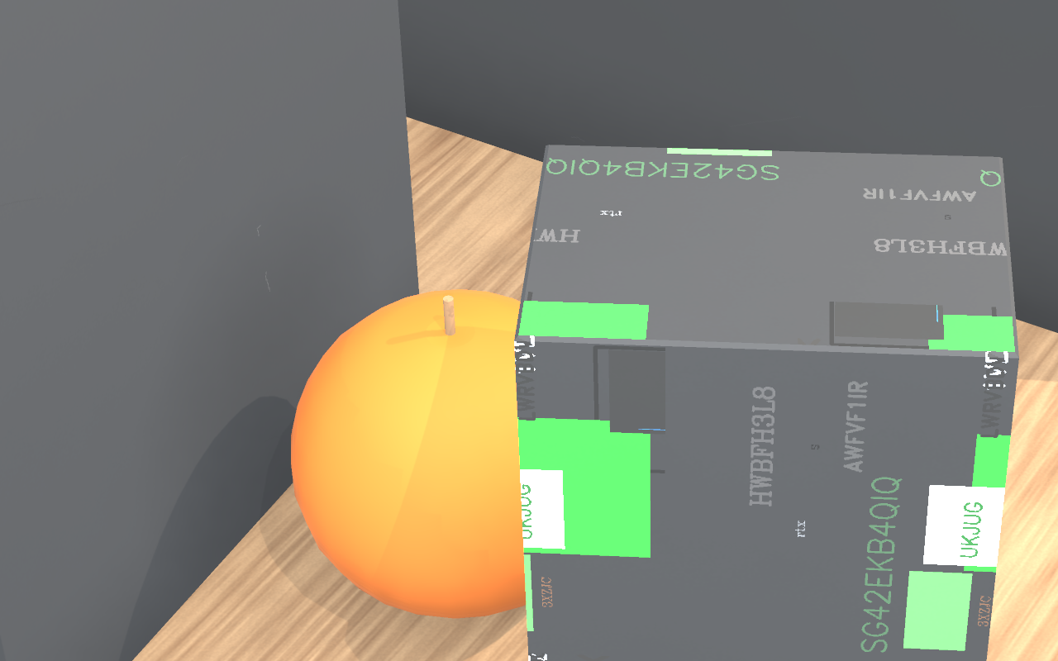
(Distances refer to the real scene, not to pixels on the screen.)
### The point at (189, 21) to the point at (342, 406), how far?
About 9.8 cm.

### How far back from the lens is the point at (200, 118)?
About 60.6 cm.

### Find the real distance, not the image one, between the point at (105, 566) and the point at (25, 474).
About 5.0 cm.

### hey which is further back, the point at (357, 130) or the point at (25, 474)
The point at (357, 130).

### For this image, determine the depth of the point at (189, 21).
About 59.1 cm.

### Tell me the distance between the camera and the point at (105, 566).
About 62.4 cm.

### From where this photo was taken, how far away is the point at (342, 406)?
About 61.9 cm.

